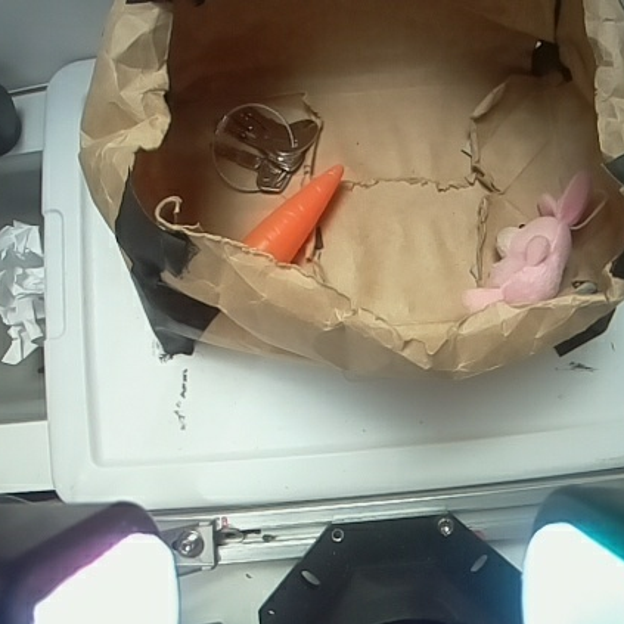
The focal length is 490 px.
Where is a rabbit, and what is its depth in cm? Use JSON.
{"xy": [525, 276], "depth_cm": 25.4}
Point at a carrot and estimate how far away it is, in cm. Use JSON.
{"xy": [289, 224], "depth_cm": 27.5}
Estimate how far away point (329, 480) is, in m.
0.287
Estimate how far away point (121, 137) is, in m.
0.196
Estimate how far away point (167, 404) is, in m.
0.293
